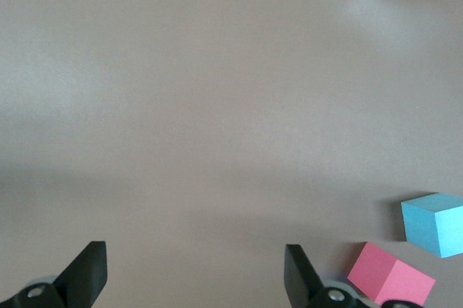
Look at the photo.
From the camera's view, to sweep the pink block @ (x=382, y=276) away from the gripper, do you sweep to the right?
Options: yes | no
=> yes
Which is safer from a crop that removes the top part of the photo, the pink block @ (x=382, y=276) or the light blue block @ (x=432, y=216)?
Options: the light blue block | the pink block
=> the pink block
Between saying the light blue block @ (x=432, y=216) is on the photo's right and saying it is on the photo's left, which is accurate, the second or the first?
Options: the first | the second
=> the first
